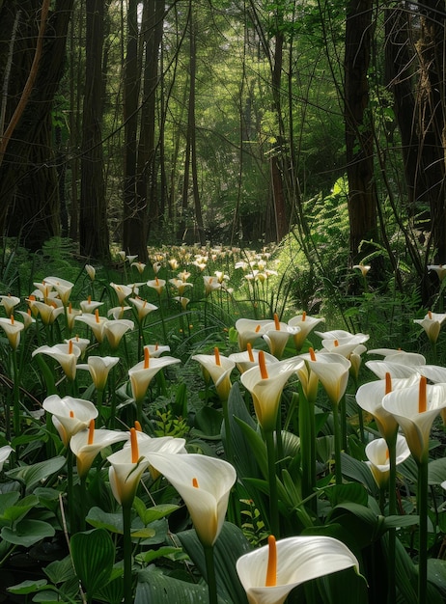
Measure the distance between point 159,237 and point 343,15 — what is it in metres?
8.47

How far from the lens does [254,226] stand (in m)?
21.8

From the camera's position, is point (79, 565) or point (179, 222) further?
point (179, 222)

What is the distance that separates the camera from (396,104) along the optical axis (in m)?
4.55

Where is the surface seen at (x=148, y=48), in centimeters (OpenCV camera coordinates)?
(-98, -333, 778)

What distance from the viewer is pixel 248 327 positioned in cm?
160

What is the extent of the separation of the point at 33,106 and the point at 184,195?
41.1ft

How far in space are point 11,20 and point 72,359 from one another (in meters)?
2.45

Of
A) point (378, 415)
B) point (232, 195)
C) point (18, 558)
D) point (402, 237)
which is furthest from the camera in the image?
point (232, 195)

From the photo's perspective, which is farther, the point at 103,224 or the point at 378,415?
the point at 103,224

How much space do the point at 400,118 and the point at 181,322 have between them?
2.48m

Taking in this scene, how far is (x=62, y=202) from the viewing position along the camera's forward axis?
1221 centimetres

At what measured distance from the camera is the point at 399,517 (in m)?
1.00

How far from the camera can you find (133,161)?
27.3 ft

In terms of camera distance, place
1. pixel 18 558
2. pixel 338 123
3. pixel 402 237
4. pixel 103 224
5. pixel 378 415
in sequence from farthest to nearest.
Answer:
pixel 338 123 → pixel 103 224 → pixel 402 237 → pixel 18 558 → pixel 378 415

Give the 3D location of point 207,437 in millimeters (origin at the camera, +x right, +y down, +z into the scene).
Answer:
(-49, 419, 1825)

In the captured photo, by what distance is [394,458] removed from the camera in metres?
1.03

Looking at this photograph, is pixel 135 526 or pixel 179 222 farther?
pixel 179 222

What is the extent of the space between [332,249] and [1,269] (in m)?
3.37

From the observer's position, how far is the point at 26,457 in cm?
193

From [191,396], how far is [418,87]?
2.48 metres

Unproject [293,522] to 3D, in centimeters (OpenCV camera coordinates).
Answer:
(14, 44, 118)

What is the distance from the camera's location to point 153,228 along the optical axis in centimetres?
1392
